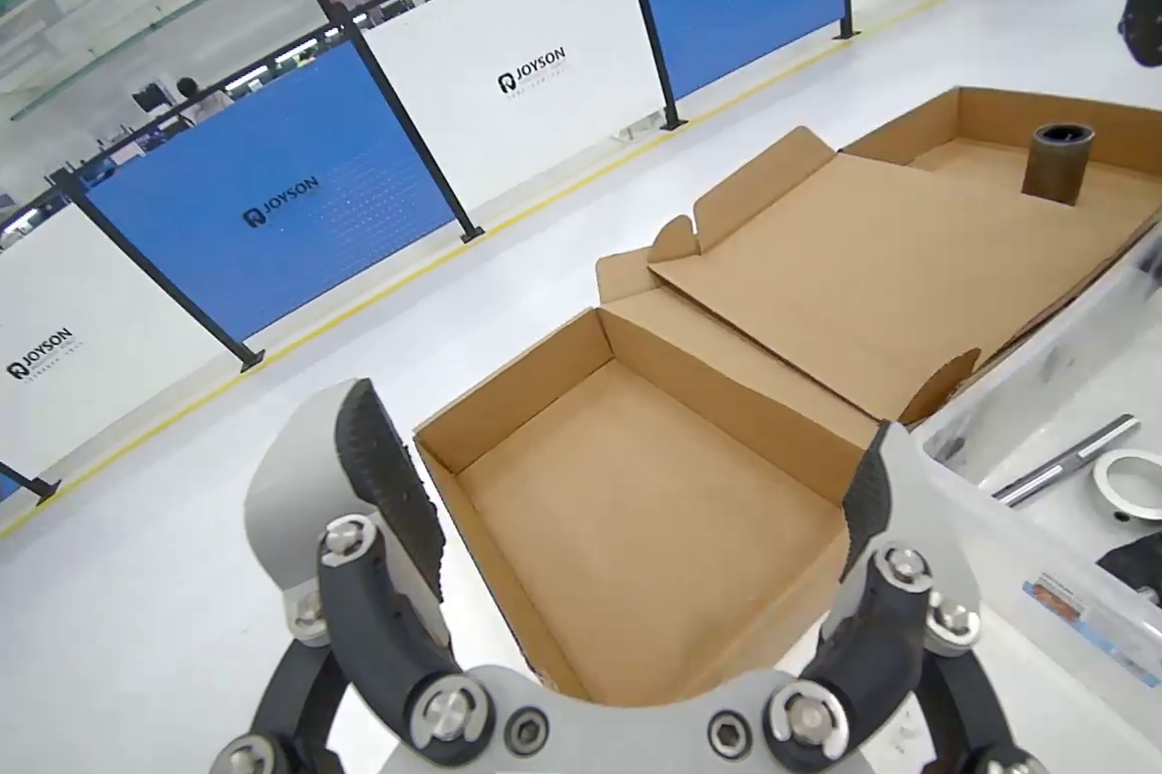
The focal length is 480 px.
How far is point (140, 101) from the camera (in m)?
2.563
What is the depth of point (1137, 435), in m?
0.289
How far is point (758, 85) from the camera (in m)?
2.868
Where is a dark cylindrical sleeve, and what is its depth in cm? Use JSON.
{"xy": [1058, 158], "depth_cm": 42.5}
